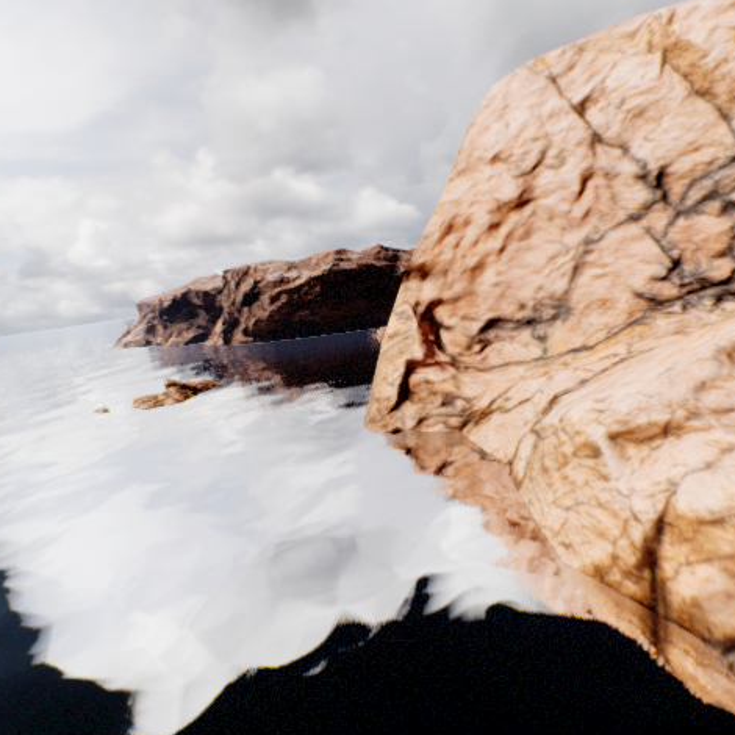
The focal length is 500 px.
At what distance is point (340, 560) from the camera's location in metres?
20.1

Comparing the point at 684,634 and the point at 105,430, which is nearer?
the point at 684,634

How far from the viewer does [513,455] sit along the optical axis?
85.3 ft

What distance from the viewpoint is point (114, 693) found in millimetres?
14917

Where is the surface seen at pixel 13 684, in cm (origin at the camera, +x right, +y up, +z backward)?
(-1111, -990, -1580)

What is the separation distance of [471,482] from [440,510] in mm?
3160

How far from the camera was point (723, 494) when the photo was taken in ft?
47.3

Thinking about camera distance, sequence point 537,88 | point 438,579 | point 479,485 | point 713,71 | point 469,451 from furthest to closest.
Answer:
point 537,88
point 713,71
point 469,451
point 479,485
point 438,579

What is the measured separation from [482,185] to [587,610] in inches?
1416

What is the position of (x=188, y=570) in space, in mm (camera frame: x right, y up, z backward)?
(-7470, -8400, -20958)

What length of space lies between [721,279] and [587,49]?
23558 millimetres

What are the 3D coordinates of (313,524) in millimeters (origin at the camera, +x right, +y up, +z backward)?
(-2522, -7234, -23315)

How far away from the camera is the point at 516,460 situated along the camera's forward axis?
25379 mm

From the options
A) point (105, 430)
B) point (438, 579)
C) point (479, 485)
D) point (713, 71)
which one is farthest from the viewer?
point (105, 430)

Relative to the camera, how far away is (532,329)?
3852 cm

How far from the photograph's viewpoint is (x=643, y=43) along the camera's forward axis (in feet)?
122

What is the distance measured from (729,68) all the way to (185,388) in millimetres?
54181

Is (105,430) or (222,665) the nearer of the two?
(222,665)

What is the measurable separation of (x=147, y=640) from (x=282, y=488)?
11.4 m

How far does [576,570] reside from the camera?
17.7 meters

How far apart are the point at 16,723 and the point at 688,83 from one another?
154 ft

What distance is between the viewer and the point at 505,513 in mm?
22062

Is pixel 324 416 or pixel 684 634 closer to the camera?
pixel 684 634
